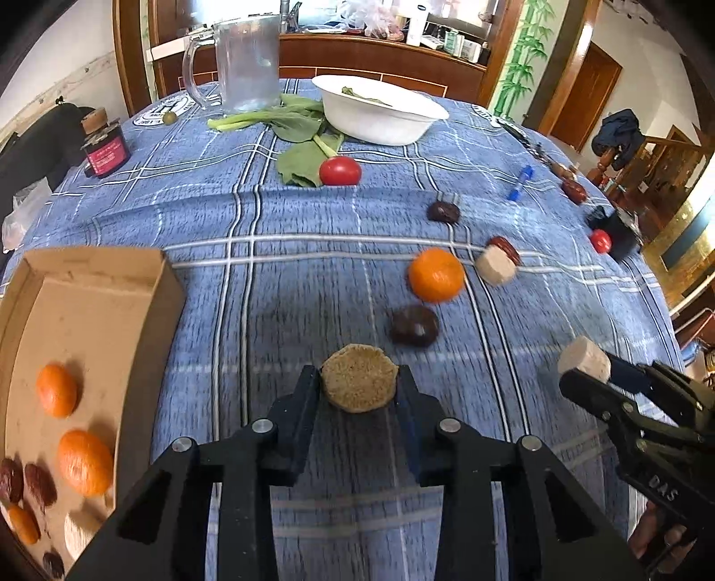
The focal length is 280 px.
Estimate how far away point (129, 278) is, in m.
0.128
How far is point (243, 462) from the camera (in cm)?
6.0
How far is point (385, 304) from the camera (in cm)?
15.9
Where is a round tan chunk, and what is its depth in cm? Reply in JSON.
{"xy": [358, 374], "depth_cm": 11.1}
